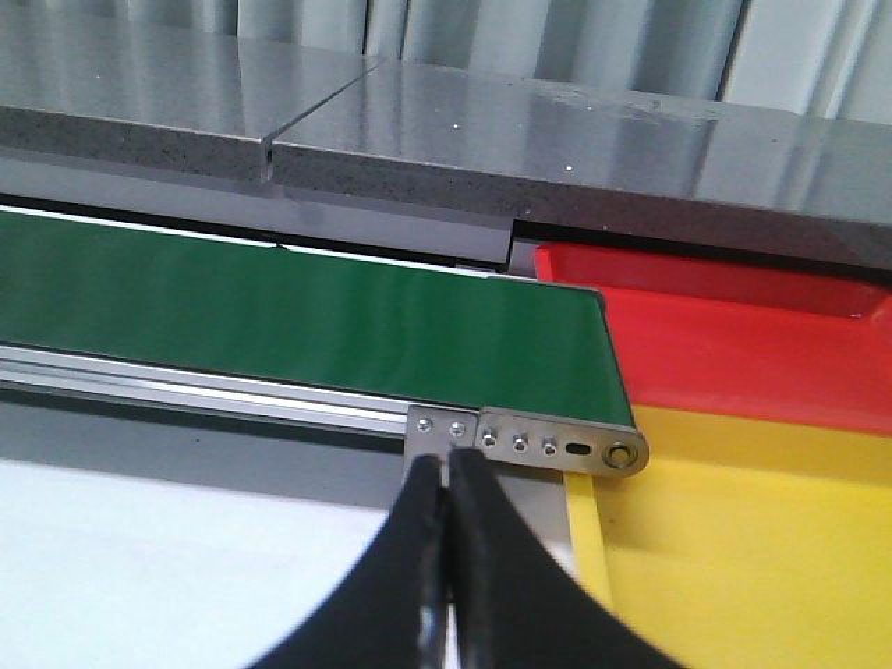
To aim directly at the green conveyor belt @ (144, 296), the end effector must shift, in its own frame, down.
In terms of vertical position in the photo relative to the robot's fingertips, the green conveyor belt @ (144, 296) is further up.
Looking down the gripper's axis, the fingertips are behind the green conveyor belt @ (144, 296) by 26.4 cm.
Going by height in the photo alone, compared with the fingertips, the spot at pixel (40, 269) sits higher.
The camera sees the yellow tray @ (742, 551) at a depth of 35.3 cm.
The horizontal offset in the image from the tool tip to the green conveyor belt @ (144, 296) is 17.0 cm to the left.
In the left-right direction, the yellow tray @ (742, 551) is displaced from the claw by 14.9 cm to the right.
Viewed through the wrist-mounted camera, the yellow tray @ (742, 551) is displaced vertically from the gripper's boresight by 16.4 cm down.
